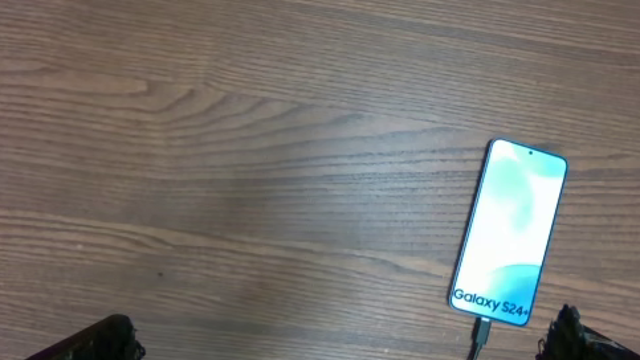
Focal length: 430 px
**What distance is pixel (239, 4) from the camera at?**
Roughly 38.6 cm.

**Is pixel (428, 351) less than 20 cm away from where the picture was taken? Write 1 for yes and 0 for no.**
0

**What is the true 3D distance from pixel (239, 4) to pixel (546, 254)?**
~35.6 cm

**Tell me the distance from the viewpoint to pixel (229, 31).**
Pixel (229, 31) sits about 38.4 cm away.

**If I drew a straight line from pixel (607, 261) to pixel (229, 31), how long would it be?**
Around 40.2 cm, point to point.

